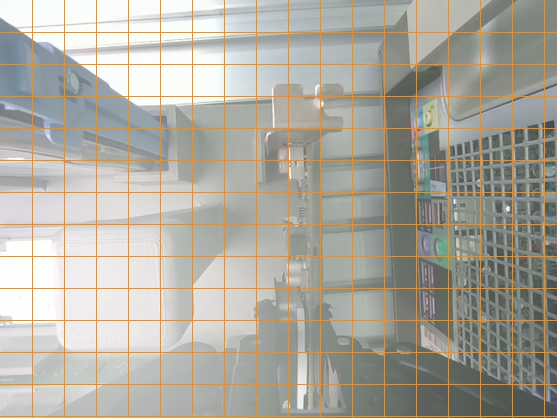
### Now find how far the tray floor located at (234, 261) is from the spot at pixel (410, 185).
Around 11.7 cm

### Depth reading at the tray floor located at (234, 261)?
Around 21.8 cm

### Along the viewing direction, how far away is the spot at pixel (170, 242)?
Around 7.6 cm

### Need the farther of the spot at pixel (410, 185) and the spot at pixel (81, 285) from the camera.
The spot at pixel (410, 185)

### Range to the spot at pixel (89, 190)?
Around 21.2 cm

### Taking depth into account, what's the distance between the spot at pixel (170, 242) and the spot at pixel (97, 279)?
Around 1.7 cm

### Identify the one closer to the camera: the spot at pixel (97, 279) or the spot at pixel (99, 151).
The spot at pixel (97, 279)

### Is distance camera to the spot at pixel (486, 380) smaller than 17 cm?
Yes

